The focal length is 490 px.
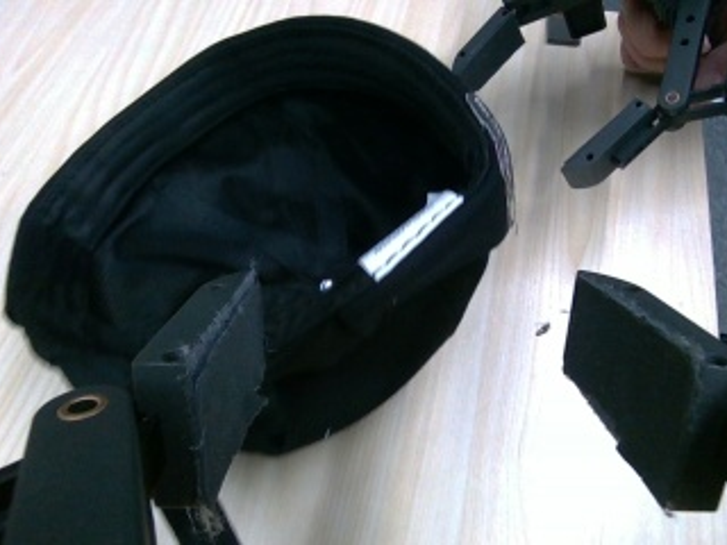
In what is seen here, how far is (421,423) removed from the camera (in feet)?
0.705

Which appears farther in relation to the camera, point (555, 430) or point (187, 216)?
point (187, 216)

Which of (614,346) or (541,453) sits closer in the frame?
(614,346)

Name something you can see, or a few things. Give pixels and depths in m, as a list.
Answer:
- white size strap [412,235]: 0.125 m

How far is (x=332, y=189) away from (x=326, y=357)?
128mm

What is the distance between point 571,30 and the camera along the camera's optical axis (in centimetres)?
25.5

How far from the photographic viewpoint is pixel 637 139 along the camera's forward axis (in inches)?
7.91

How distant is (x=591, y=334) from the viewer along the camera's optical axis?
94 millimetres

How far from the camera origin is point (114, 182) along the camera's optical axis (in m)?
0.249

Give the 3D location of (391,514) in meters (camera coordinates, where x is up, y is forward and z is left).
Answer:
(-0.098, 0.199, -0.012)

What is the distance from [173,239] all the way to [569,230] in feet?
0.673

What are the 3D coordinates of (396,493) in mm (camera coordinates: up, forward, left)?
(-91, 203, -14)

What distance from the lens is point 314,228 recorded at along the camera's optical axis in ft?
0.828

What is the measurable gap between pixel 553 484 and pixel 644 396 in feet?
0.473

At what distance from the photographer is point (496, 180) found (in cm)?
12.7

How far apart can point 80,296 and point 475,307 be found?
17.8 centimetres

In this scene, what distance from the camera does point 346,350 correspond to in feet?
0.477

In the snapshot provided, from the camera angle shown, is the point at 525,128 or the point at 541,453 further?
the point at 525,128
